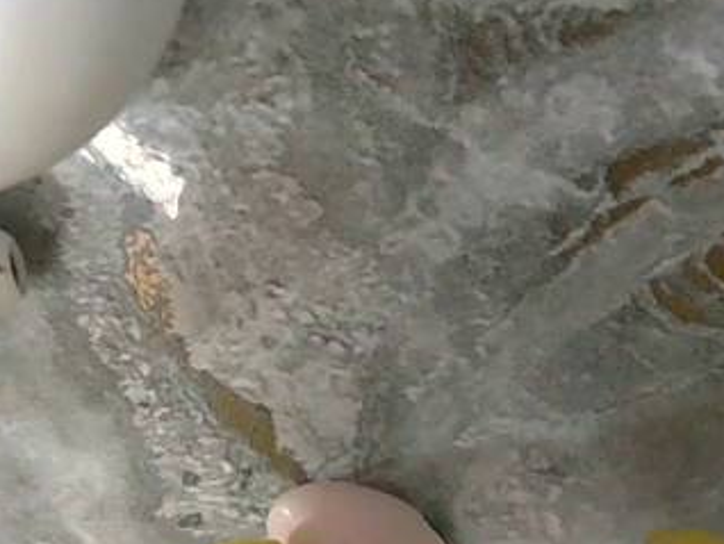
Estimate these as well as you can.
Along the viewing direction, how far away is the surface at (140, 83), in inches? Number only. 2.6
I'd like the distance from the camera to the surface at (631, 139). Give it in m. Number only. 0.075
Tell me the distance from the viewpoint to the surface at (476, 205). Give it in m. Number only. 0.081
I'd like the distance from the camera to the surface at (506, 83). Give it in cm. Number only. 7.5
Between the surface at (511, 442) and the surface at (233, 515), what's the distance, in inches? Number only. 1.3
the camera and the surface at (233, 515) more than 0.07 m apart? Yes.
